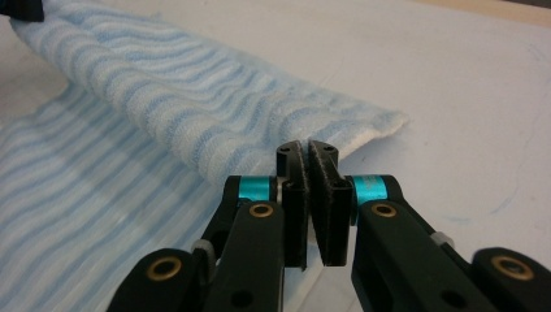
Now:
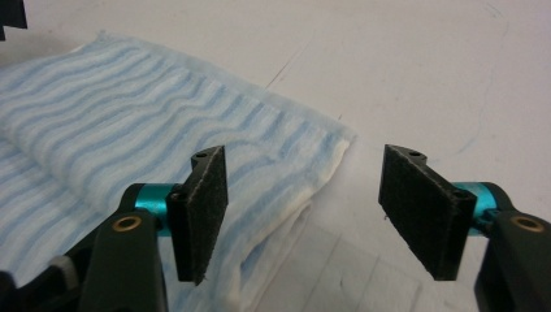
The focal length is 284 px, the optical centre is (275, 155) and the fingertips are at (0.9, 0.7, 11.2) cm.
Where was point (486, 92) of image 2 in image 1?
[526, 146]
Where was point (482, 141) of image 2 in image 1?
[519, 201]
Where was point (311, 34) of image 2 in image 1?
[339, 61]
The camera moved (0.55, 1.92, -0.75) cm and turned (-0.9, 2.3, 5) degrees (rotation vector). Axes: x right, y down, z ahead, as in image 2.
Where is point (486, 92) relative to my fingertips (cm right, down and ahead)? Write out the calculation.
Same point in image 1: (526, 146)
Lens distortion: small
Without the rotation = (526, 146) rotated by (0.9, -2.3, -5) degrees = (505, 121)
Parallax in y = 121 - 92 = 29 px
Pixels from centre = 121 - 155 = -34 px
Depth = (focal length × move down - pixels from centre × move ahead) / parallax = (284 × 1.92 - (-34) × (-0.75)) / 29 = (545.28 - 25.5) / 29 = 519.78 / 29 = 17.9 cm
Right of the camera ≈ 13.5 cm
Down from the camera ≈ -4.0 cm
Offset = (right, down, depth) - fingertips = (13.5, -4.0, 17.9) - (0.9, 0.7, 11.2) = (12.6, -4.7, 6.7) cm
Between the fingers? no
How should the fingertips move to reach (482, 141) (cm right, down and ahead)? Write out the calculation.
Same point in image 1: (519, 201)
Lens distortion: small
Without the rotation = (519, 201) rotated by (0.9, -2.3, -5) degrees = (502, 175)
Parallax in y = 175 - 141 = 34 px
Pixels from centre = 175 - 155 = 20 px
Depth = (focal length × move down - pixels from centre × move ahead) / parallax = (284 × 1.92 - 20 × (-0.75)) / 34 = (545.28 - (-15)) / 34 = 560.28 / 34 = 16.5 cm
Right of the camera ≈ 12.2 cm
Down from the camera ≈ -0.9 cm
Offset = (right, down, depth) - fingertips = (12.2, -0.9, 16.5) - (0.9, 0.7, 11.2) = (11.3, -1.6, 5.3) cm
Between the fingers? no
